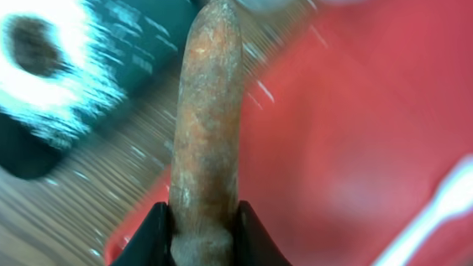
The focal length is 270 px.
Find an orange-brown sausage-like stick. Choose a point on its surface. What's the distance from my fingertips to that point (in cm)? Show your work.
Where the fingertips would meet: pixel (201, 217), depth ≈ 9.5 cm
Orange-brown sausage-like stick: pixel (206, 112), depth ≈ 8.5 cm
Forward = object depth - fingertip depth = 8.5 - 9.5 = -1.0 cm
Right of the fingertips ≈ 0.2 cm
Down from the fingertips ≈ -3.6 cm
Total distance = sqrt(forward^2 + right^2 + down^2) = sqrt((-1.0)^2 + 0.2^2 + (-3.6)^2) = 3.7 cm
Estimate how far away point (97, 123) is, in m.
0.228
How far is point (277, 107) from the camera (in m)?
0.230
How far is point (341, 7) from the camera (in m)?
0.207
